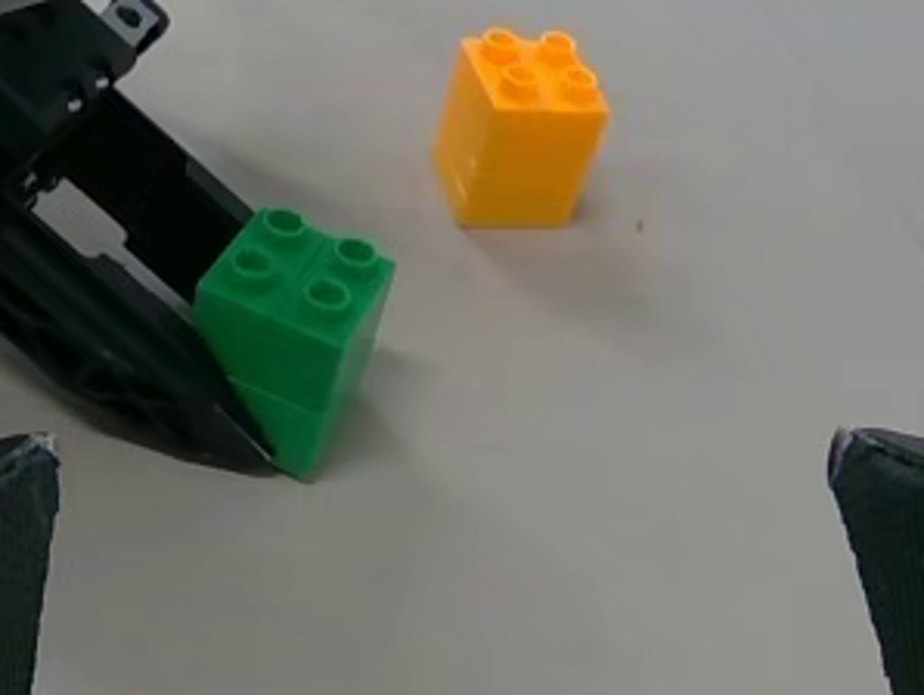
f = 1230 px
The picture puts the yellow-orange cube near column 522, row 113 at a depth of 0.29 meters.
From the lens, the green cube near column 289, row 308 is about 0.23 meters away.
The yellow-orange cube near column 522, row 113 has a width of 0.04 meters.
